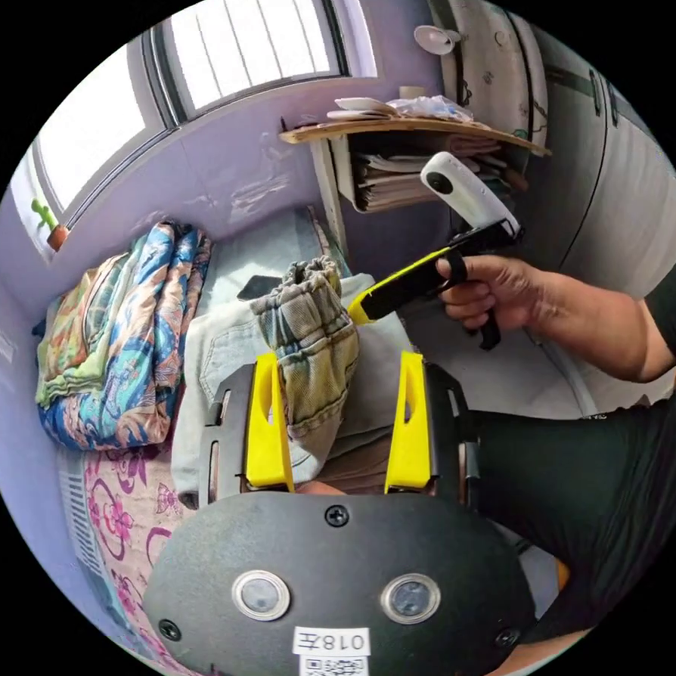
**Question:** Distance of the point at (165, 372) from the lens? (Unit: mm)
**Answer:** 588 mm

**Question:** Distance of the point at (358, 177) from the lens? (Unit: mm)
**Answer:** 580 mm

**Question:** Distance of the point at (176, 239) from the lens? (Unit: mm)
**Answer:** 819 mm

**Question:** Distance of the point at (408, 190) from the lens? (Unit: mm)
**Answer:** 628 mm

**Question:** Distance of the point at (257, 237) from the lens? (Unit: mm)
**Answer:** 950 mm

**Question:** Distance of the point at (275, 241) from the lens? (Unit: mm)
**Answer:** 940 mm

